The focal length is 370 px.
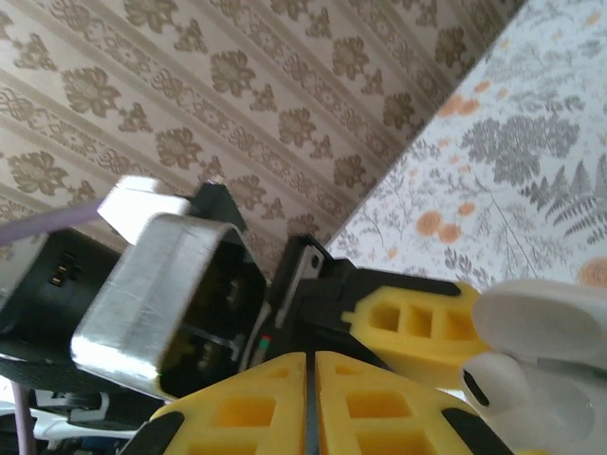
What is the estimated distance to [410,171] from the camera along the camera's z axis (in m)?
0.601

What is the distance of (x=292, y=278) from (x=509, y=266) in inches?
13.69

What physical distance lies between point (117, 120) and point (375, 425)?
0.581 metres

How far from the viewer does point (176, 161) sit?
58.4cm

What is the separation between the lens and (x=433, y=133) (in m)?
0.605

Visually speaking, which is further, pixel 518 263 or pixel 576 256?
pixel 518 263

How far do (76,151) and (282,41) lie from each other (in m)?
0.343

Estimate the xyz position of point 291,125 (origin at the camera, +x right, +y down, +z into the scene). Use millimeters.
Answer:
(-25, -171, 623)

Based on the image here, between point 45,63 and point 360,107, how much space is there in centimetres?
46.8

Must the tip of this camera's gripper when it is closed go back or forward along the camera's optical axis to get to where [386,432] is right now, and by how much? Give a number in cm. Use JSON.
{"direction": "back", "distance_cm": 3.5}

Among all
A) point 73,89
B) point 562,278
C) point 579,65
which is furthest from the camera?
point 73,89

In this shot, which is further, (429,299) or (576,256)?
(576,256)

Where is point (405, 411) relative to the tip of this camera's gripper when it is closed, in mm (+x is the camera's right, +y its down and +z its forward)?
(17, -2, -27)

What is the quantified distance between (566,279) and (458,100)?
0.348 meters

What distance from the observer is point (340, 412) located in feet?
0.205

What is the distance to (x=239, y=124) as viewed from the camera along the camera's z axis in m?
0.593

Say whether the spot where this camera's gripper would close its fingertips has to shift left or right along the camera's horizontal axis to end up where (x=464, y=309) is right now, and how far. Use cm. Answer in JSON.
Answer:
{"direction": "right", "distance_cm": 4.8}

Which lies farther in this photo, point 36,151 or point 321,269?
point 36,151

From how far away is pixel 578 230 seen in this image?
37.6cm

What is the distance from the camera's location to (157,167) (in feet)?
1.896

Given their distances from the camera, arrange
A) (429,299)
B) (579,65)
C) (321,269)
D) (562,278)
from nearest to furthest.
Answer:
(429,299) → (321,269) → (562,278) → (579,65)

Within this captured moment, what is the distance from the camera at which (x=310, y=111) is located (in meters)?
0.623

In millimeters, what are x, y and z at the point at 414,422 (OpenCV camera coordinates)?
(18, 32, 60)

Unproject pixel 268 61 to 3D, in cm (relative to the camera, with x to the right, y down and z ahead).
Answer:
(-5.7, -25.5, 56.6)

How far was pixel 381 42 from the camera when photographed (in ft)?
2.007

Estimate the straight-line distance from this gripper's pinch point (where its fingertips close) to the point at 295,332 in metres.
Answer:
0.041
